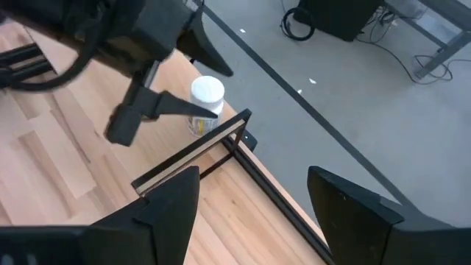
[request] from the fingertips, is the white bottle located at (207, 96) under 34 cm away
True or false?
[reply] True
